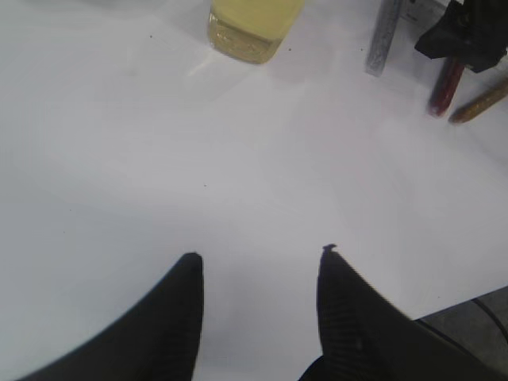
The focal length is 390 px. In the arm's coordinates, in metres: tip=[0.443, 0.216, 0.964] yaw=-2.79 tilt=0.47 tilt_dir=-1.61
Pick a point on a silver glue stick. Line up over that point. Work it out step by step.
Silver glue stick: at (382, 40)
Going straight down, the gripper lands at: (211, 231)
Error right in the image: about 0.147 m
Error up in the image: about 0.166 m
Image right, in the arm's axes = (cos(yaw), sin(yaw)) = (cos(-2.79), sin(-2.79)) = (-0.939, -0.344)
Image up, in the arm's axes = (-sin(yaw), cos(yaw)) = (0.344, -0.939)
Move = error right * image right + error up * image up = 0.147 * (-0.939, -0.344) + 0.166 * (0.344, -0.939) = (-0.081, -0.206) m
Goal = tip + move = (0.443, 0.216) + (-0.081, -0.206) = (0.362, 0.010) m
Length of the move = sqrt((-0.081)^2 + (-0.206)^2) = 0.221 m
Lined up before moving (within 0.02 m)? 0.221 >= 0.02, so no
